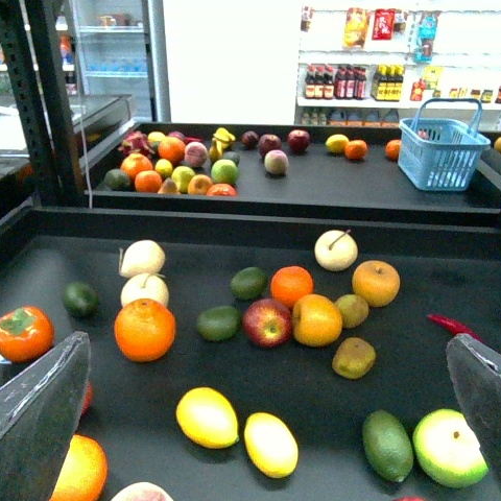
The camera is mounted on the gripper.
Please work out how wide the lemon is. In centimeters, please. About 6.0cm.
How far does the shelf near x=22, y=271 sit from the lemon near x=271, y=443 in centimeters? I'd say 67.7cm.
